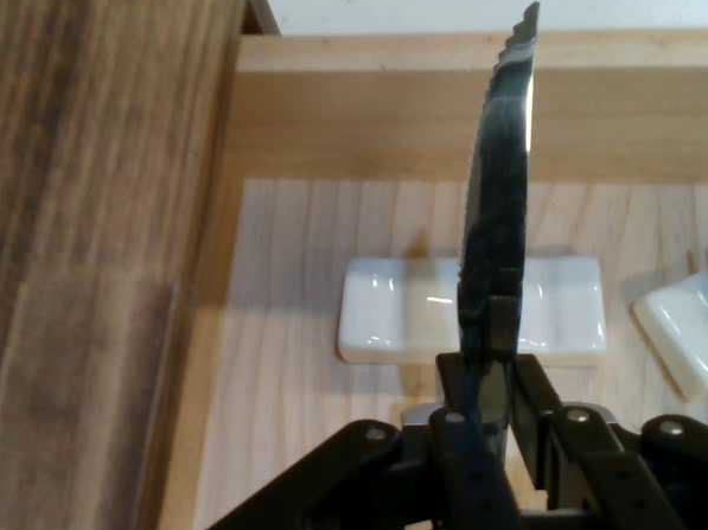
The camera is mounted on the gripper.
need distance the surface at (483, 152) to the metal table knife at (502, 190)

0.4 in.

Would the metal table knife at (502, 190) be more than 3 in from the camera in this shot?

Yes.

Distance from camera: which is greater, the surface at (472, 248) or the surface at (683, 397)?

The surface at (683, 397).

